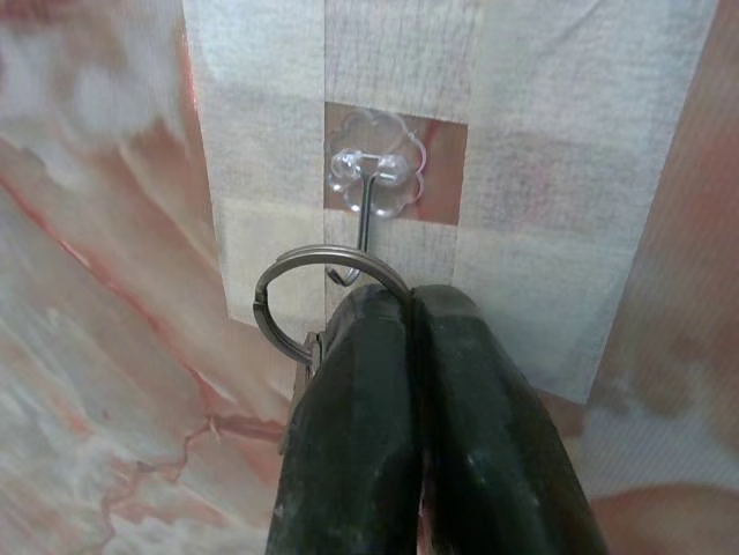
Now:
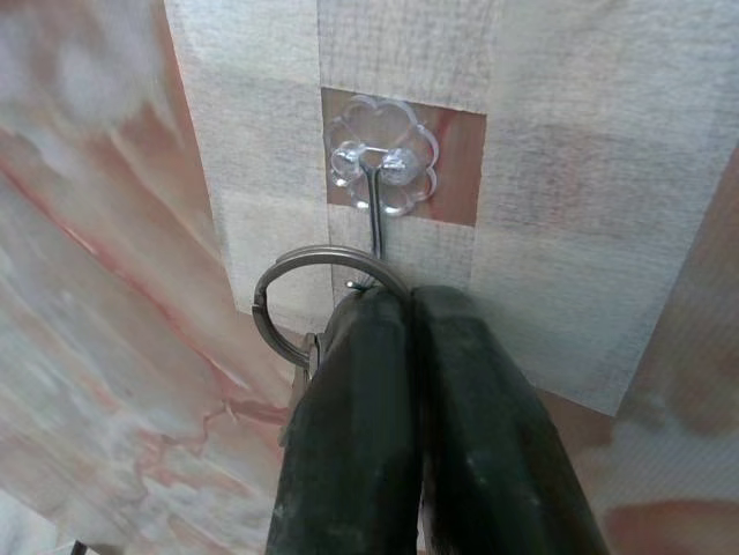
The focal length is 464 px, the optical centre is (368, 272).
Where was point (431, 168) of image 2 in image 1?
[419, 172]
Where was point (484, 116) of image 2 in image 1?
[465, 125]
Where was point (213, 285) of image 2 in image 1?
[207, 293]
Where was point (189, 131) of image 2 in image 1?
[198, 142]
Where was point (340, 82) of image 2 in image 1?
[341, 97]
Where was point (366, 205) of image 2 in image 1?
[359, 210]
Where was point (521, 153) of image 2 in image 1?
[497, 158]
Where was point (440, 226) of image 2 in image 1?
[426, 226]
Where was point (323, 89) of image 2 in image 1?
[327, 103]
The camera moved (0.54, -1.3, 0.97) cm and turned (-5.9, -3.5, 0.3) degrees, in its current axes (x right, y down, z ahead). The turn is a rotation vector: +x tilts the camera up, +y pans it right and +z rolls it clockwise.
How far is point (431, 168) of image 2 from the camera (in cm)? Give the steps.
Match in image 1: (419, 172)
Lens distortion: small
Without the rotation = (419, 172) rotated by (5.9, 3.5, -0.3) degrees = (449, 119)
Parallax in y = 119 - 168 = -49 px
Pixels from centre = 119 - 272 = -153 px
Depth = (focal length × move down - pixels from centre × move ahead) / parallax = (464 × (-1.3) - (-153) × 0.97) / (-49) = (-603.2 - (-148.41)) / (-49) = -454.79 / (-49) = 9.3 cm
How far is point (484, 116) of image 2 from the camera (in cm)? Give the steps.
Match in image 1: (465, 125)
Lens distortion: small
Without the rotation = (465, 125) rotated by (5.9, 3.5, -0.3) degrees = (499, 67)
Parallax in y = 67 - 116 = -49 px
Pixels from centre = 67 - 272 = -205 px
Depth = (focal length × move down - pixels from centre × move ahead) / parallax = (464 × (-1.3) - (-205) × 0.97) / (-49) = (-603.2 - (-198.85)) / (-49) = -404.35 / (-49) = 8.3 cm
